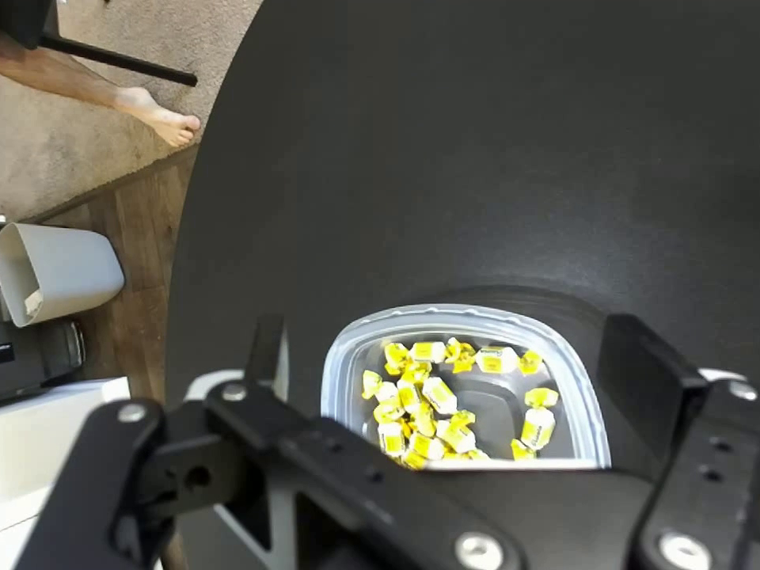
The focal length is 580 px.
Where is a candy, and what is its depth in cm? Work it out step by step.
Position in the image: (442, 398)
Endpoints: (426, 380), (453, 412)
Size in pixels = sqrt((453 - 426)**2 + (412 - 380)**2) = 42 px
Actual size ~ 2.8 cm
Depth = focal length * actual size / size in pixels = 580 * 2.8 / 42 = 38.7 cm
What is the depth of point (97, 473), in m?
0.09
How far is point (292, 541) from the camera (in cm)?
10.0
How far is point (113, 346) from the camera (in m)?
2.00
